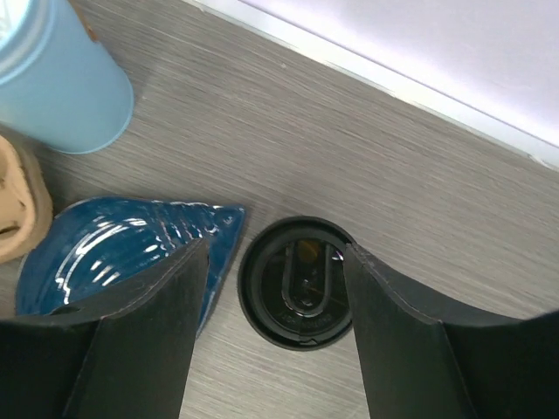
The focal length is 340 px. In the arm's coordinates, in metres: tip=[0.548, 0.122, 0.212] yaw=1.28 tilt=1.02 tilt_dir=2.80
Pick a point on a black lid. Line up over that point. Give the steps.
Black lid: at (292, 283)
Spot straight below the gripper: (266, 253)
Error right in the picture ≈ 0.016 m
Error up in the picture ≈ -0.018 m
Picture right, in the arm's axes = (cos(yaw), sin(yaw)) = (cos(1.28), sin(1.28)) = (0.287, 0.958)
Picture up, in the arm's axes = (-sin(yaw), cos(yaw)) = (-0.958, 0.287)
Move = error right × picture right + error up × picture up = 0.016 × (0.287, 0.958) + (-0.018) × (-0.958, 0.287) = (0.022, 0.010) m
Goal = tip + move = (0.548, 0.122) + (0.022, 0.010) = (0.570, 0.132) m
Distance to move = √(0.022² + 0.010²) = 0.024 m
Lined up already (within 0.02 m)? 0.024 ≥ 0.02, so no
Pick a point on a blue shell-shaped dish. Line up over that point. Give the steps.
Blue shell-shaped dish: at (106, 239)
Spot straight below the gripper: (266, 253)
Error right in the picture ≈ -0.138 m
Error up in the picture ≈ 0.013 m
Picture right, in the arm's axes = (cos(yaw), sin(yaw)) = (cos(1.28), sin(1.28)) = (0.287, 0.958)
Picture up, in the arm's axes = (-sin(yaw), cos(yaw)) = (-0.958, 0.287)
Move = error right × picture right + error up × picture up = -0.138 × (0.287, 0.958) + 0.013 × (-0.958, 0.287) = (-0.052, -0.128) m
Goal = tip + move = (0.548, 0.122) + (-0.052, -0.128) = (0.496, -0.006) m
Distance to move = √((-0.052)² + (-0.128)²) = 0.138 m
Lined up already (within 0.02 m)? 0.138 ≥ 0.02, so no
